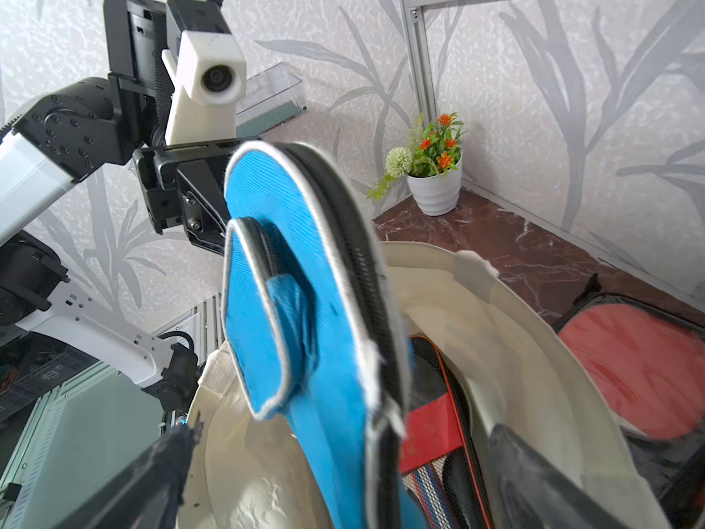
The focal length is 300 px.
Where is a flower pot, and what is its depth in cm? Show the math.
Position in the image: (432, 192)
Endpoints: (414, 198), (460, 184)
Size in pixels = sqrt((460 - 414)**2 + (198 - 184)**2) = 48 px
Actual size ~ 10.4 cm
Distance from the camera = focal length * actual size / size in pixels = 300 * 10.4 / 48 = 65.0 cm
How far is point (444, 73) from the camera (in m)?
0.67
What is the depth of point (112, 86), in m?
0.24
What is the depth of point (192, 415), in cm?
29.6
